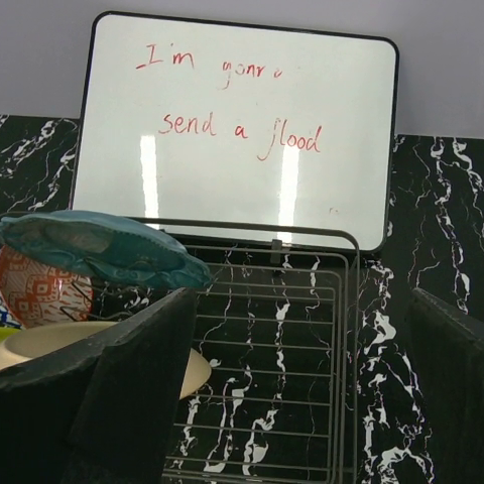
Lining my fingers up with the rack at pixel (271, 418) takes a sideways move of 3.0 cm left.
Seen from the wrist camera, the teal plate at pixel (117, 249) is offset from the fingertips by 19.5 cm left.
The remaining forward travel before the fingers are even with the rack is 4.9 cm.
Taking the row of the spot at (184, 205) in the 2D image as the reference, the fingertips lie below it.
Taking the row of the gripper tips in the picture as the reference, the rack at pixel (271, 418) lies below it.
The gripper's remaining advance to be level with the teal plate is 18.9 cm.
